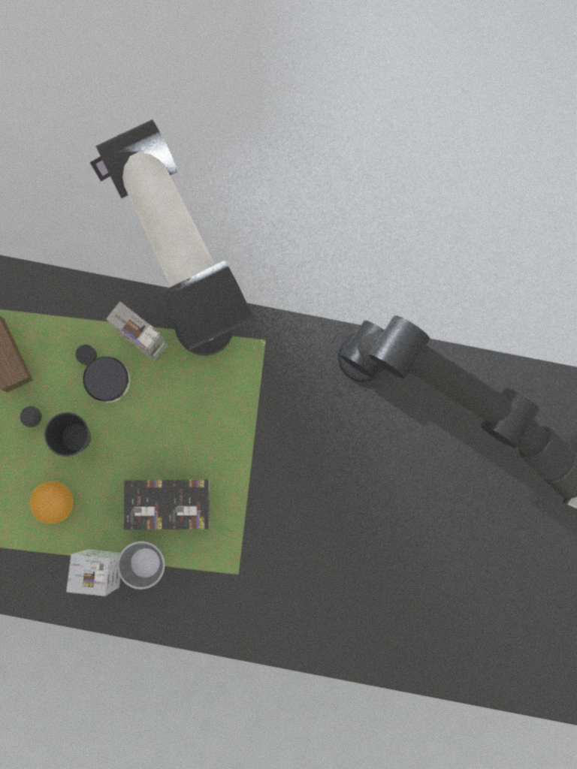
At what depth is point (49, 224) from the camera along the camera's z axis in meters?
3.03

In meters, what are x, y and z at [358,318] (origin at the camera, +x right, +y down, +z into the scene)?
(0.183, -0.173, 3.025)

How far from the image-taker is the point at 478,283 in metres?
3.04

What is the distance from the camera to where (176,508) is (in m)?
2.11

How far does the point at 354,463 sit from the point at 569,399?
42.9 centimetres

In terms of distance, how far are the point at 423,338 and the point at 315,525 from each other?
49.0 centimetres

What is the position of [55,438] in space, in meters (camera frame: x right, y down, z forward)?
(-0.427, 0.100, 2.128)

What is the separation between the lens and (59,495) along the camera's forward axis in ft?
6.91

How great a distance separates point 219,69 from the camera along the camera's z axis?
308.1 centimetres

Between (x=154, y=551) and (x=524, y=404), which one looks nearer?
(x=524, y=404)

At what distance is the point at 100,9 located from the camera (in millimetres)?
3090

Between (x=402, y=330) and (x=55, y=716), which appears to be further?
(x=55, y=716)

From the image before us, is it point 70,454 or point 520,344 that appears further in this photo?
point 520,344

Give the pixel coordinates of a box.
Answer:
(167, 505)

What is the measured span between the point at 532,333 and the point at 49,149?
4.427 ft

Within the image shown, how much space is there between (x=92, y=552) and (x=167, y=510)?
0.500 feet

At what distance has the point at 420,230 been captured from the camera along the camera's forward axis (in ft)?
10.01

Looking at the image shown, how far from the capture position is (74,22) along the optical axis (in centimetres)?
308.5
